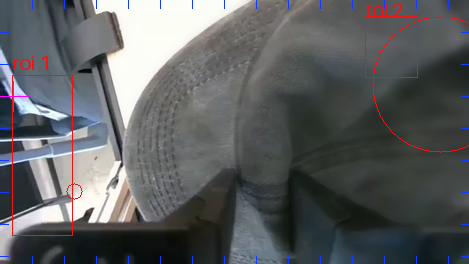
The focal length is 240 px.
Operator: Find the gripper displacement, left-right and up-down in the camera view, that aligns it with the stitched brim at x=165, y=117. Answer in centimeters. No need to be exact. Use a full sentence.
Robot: Getting the TCP in line with the stitched brim at x=165, y=117 takes 5cm left and 2cm up.
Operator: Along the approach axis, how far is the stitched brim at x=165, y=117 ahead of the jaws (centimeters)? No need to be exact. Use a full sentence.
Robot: The remaining forward travel before the fingers are even with the stitched brim at x=165, y=117 is 2cm.
